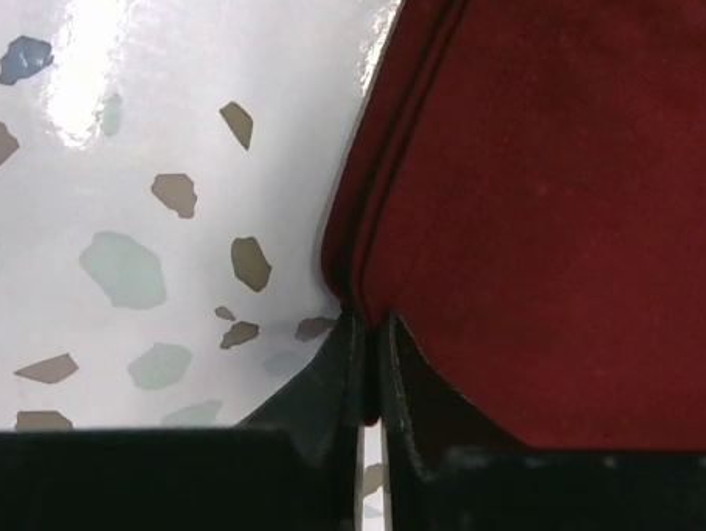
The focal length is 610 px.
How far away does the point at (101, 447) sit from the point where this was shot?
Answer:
roughly 0.034 meters
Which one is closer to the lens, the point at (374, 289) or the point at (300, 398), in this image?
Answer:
the point at (300, 398)
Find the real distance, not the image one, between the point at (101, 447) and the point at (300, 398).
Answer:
roughly 0.060 meters
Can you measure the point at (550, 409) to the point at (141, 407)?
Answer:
roughly 0.107 meters
